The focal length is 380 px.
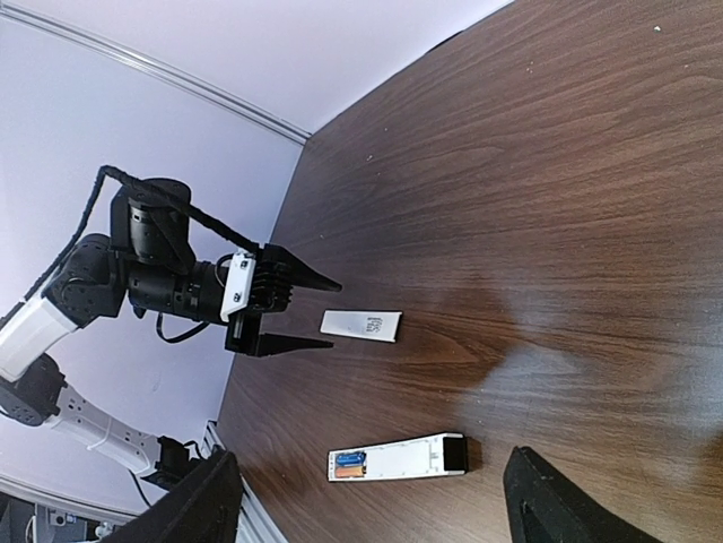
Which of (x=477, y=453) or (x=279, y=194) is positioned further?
(x=279, y=194)

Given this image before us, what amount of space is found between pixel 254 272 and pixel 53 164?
73.1cm

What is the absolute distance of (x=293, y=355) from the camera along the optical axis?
1.734 feet

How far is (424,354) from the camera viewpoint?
320 mm

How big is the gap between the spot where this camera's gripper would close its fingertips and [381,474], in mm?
212

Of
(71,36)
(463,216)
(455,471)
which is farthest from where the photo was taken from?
(71,36)

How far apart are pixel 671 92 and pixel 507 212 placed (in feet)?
0.541

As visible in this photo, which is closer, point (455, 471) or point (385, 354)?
point (455, 471)

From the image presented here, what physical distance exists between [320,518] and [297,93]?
78.2cm

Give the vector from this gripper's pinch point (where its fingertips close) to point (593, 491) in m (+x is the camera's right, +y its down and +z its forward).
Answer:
(0.124, 0.069, 0.071)

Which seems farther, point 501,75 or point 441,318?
point 501,75

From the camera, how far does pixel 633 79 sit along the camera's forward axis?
0.219m

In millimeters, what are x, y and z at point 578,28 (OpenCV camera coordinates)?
(203, -230, 278)

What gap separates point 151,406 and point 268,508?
44.2 cm

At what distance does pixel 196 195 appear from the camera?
80.1 cm

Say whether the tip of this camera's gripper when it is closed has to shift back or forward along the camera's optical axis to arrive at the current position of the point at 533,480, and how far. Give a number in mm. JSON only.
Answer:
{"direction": "back", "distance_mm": 17}

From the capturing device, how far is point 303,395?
46.5cm

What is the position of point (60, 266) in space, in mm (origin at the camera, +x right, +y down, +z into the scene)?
(-298, -3, 290)

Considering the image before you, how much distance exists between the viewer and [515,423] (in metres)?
0.224

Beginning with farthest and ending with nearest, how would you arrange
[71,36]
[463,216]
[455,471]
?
1. [71,36]
2. [463,216]
3. [455,471]

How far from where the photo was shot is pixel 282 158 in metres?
0.920

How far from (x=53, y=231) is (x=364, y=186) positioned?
66.5 centimetres

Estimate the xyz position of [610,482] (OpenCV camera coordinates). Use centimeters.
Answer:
(13.3, 11.6, 15.7)

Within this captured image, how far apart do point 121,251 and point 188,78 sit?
2.247 feet

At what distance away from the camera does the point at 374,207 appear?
0.483 m

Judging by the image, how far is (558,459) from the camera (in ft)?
0.621

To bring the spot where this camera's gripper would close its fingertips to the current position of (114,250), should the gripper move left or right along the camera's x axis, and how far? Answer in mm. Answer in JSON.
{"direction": "left", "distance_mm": 222}
